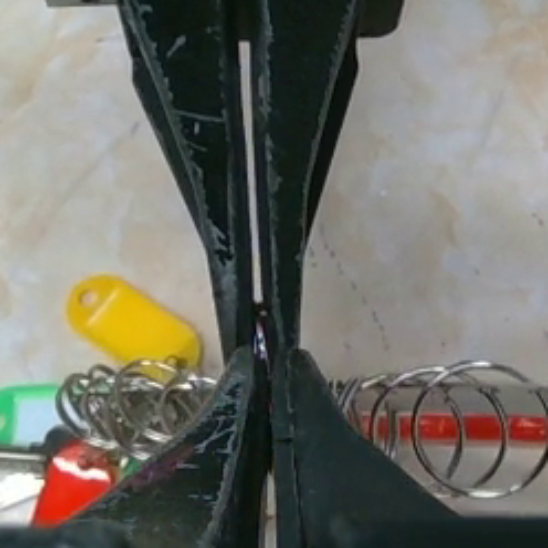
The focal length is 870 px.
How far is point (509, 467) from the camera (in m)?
0.26
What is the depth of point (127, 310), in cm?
27.4
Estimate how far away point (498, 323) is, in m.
0.27
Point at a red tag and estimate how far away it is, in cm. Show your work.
Pixel: (76, 476)
Edges: (35, 504), (105, 457)
Span in the image = √((105 − 35)² + (504 − 457)²) = 84 px
Real span ≈ 2.4 cm
Distance from the camera = focal length × real span / span in the image = 870 × 2.4 / 84 = 24.9 cm
